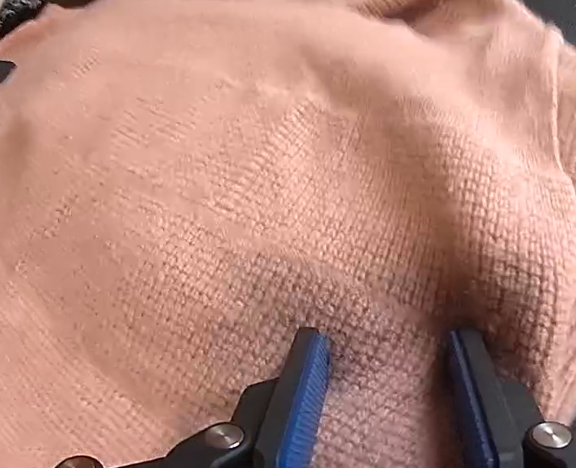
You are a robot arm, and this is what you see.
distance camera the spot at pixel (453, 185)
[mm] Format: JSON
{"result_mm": 131}
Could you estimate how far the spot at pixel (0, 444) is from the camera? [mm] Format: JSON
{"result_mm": 146}
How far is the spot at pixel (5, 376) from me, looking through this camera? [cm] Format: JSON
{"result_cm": 16.7}
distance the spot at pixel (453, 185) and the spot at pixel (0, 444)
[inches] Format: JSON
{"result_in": 6.9}
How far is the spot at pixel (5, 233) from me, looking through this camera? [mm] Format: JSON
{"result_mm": 210}
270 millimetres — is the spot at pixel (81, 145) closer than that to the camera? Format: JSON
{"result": true}
